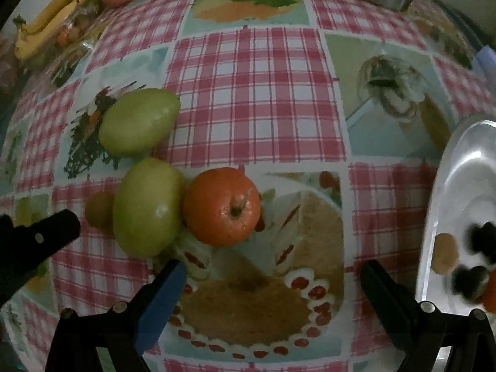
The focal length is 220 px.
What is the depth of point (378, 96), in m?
0.128
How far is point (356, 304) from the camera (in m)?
0.110
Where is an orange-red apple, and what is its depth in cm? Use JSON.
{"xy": [222, 205], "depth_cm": 8.9}
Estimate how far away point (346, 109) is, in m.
0.126
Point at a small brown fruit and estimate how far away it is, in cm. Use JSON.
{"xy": [98, 207], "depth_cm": 9.7}
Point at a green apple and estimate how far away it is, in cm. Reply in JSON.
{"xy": [148, 205], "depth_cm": 8.5}
